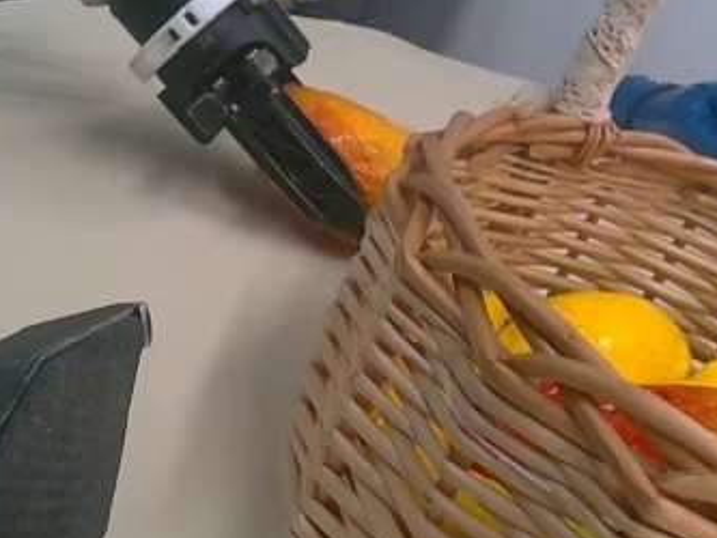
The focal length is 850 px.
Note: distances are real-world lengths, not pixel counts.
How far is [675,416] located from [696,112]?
625 millimetres

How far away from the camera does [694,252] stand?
0.31 m

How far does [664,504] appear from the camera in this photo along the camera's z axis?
0.13 metres

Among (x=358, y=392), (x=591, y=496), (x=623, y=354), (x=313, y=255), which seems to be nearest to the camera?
(x=591, y=496)

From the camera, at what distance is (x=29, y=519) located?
0.07 meters

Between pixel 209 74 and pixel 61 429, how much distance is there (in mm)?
269

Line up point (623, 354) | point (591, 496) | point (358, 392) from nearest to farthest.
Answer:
point (591, 496)
point (358, 392)
point (623, 354)

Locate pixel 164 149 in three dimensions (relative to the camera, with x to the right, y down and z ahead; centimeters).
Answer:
(-8.9, -5.5, 40.0)

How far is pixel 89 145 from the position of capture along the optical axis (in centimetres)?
38.2

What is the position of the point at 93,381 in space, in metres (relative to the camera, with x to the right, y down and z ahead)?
(-0.026, 0.011, 0.085)

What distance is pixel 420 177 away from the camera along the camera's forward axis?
0.19 meters

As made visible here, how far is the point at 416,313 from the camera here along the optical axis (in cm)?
17.3

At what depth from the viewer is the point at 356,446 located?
19.1 centimetres

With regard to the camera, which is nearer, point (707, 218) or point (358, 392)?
point (358, 392)

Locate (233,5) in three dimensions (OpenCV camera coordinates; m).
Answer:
(-0.046, -0.099, 0.325)

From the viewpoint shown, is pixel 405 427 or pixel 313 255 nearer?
pixel 405 427

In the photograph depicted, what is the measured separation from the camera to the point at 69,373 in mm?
78

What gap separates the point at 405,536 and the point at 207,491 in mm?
74

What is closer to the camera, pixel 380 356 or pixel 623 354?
pixel 380 356

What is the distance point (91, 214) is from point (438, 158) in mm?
182

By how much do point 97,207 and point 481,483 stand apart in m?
0.23

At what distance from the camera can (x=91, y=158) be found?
0.37 m

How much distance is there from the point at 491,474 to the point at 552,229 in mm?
155
